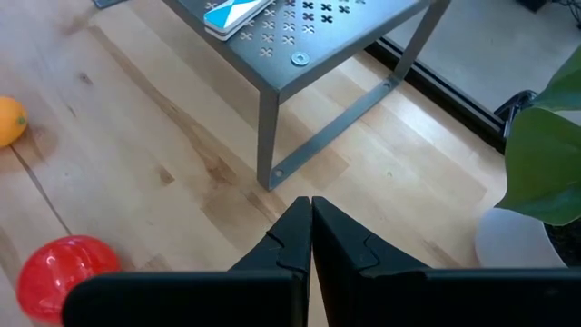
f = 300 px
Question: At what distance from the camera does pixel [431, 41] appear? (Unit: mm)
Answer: 1751 millimeters from the camera.

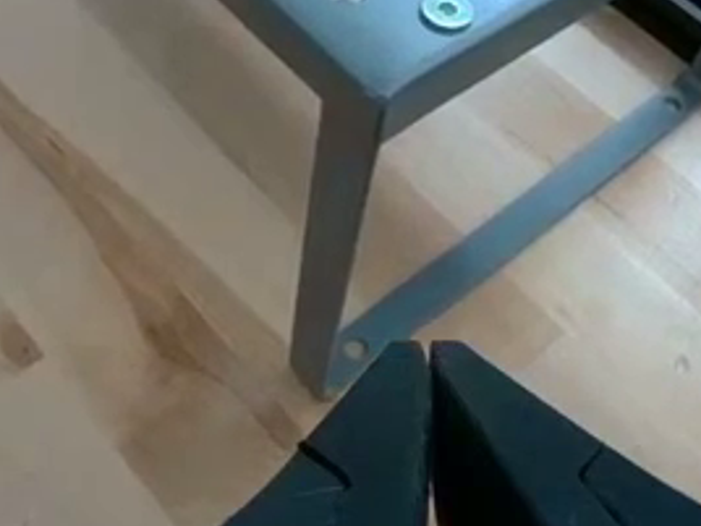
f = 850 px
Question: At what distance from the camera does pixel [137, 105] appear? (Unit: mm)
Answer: 307 millimeters from the camera.

